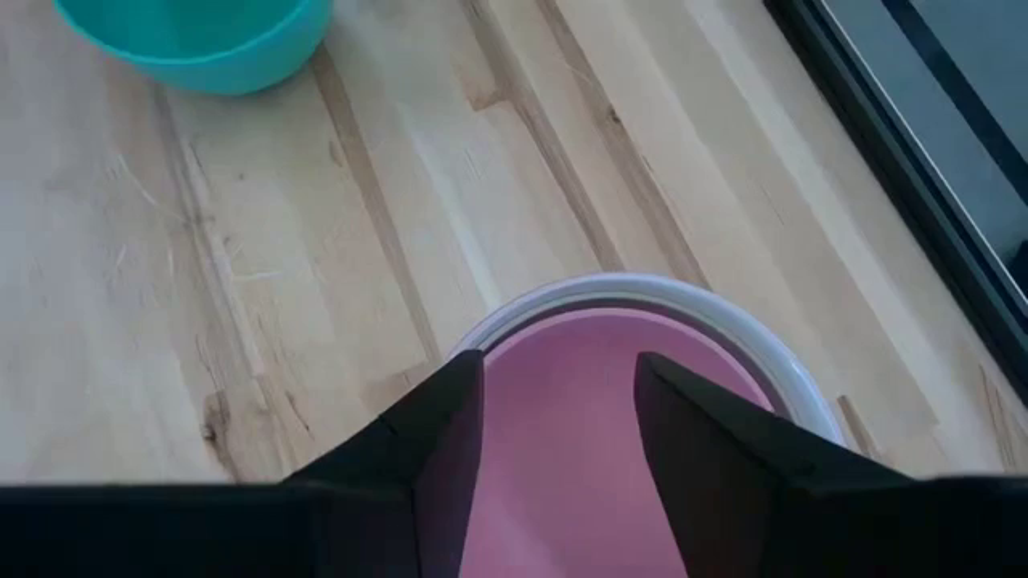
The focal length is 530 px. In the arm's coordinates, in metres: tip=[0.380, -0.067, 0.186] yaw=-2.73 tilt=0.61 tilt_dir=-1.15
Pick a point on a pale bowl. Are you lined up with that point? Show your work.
Pale bowl: at (755, 347)
Where the gripper would land if lowered straight down: (535, 401)
Offset right in the image ≈ 0.094 m
Offset up in the image ≈ 0.022 m
Image right, in the arm's axes = (cos(yaw), sin(yaw)) = (cos(-2.73), sin(-2.73)) = (-0.916, -0.400)
Image up, in the arm's axes = (-sin(yaw), cos(yaw)) = (0.400, -0.916)
Move = offset right × image right + offset up × image up = 0.094 × (-0.916, -0.400) + 0.022 × (0.400, -0.916) = (-0.077, -0.058) m
Target = tip + move = (0.380, -0.067) + (-0.077, -0.058) = (0.303, -0.125) m
Length of the move = √((-0.077)² + (-0.058)²) = 0.096 m
Lined up (within 0.02 m)? 0.096 ≥ 0.02, so no
